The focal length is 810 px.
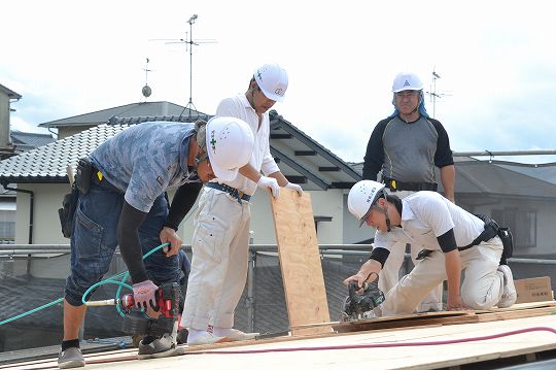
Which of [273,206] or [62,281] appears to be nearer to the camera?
[273,206]

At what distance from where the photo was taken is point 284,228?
5688 mm

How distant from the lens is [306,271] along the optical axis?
19.2 feet

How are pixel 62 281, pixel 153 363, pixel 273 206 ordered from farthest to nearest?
pixel 62 281 → pixel 273 206 → pixel 153 363

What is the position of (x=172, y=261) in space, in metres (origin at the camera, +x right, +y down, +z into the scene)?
(-0.61, 0.44, 4.68)

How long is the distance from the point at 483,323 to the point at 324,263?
3.23 metres

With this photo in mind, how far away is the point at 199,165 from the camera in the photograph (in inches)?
153

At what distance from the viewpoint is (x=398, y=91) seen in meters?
6.25

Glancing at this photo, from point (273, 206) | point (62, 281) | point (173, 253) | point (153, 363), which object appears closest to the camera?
point (153, 363)

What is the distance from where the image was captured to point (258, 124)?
547cm

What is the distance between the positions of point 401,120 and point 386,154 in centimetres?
29

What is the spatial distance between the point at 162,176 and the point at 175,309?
0.65 meters

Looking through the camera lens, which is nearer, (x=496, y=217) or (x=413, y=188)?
(x=413, y=188)

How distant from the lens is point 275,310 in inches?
301

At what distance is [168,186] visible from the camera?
393 cm

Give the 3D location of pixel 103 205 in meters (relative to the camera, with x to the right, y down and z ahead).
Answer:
(-0.88, 0.10, 4.08)

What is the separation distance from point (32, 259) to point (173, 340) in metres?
3.63

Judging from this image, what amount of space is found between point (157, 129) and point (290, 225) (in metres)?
2.03

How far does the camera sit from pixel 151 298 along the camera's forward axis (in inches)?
148

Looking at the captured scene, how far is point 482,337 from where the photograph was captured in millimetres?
3503

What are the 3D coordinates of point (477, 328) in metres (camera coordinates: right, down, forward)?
(1.05, 0.76, 4.25)

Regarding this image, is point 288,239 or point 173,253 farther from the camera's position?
point 288,239

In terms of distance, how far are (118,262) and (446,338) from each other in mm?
4666
